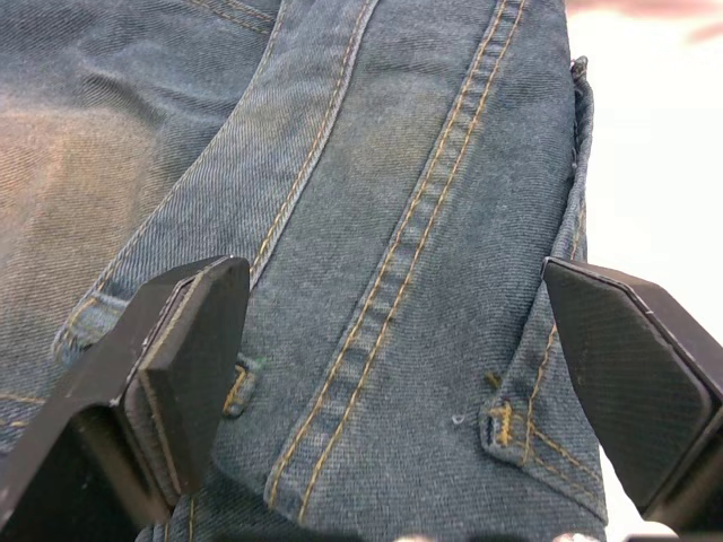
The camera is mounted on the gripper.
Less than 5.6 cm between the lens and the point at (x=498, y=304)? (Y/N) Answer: N.
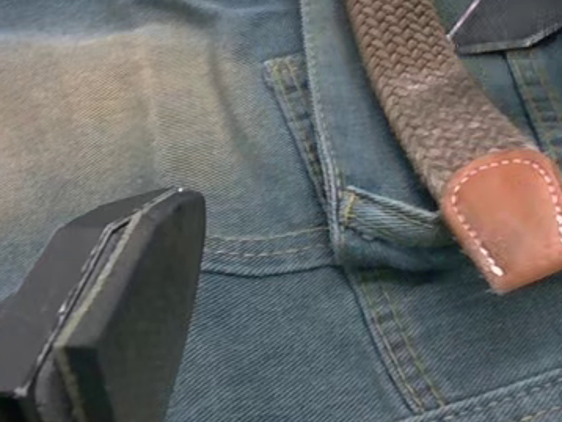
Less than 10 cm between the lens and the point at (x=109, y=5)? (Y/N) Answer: N.
